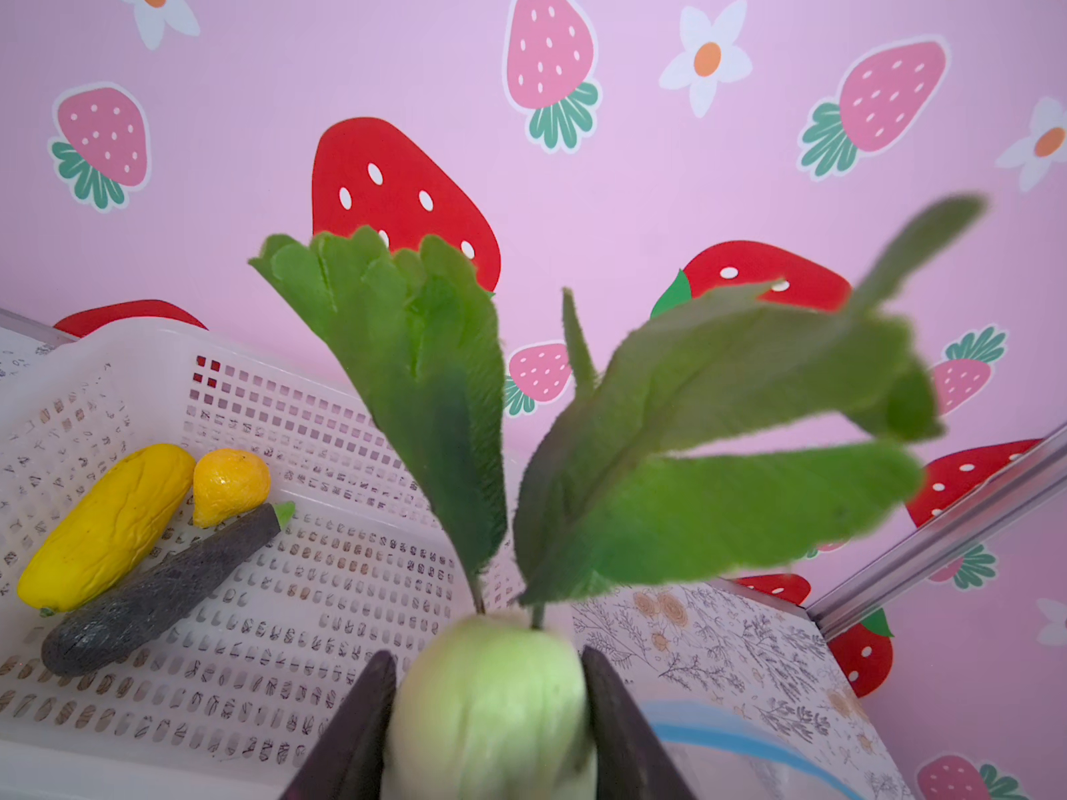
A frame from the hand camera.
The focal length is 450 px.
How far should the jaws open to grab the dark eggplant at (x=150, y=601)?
3.4 cm.
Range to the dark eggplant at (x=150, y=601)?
26.7 cm.
